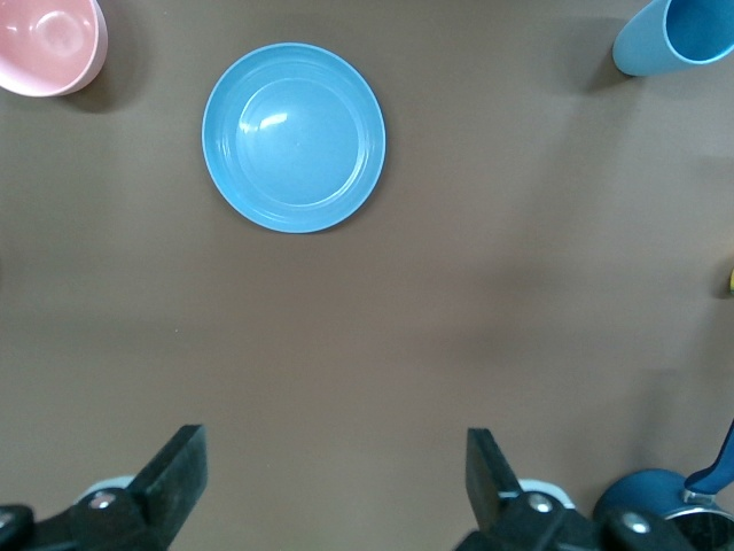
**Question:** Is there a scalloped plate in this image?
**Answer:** No.

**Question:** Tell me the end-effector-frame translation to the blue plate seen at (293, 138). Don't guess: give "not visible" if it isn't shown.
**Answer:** Left by 0.07 metres, up by 0.18 metres and forward by 0.36 metres.

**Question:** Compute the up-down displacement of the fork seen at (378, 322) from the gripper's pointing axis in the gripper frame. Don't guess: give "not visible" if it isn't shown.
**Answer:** not visible

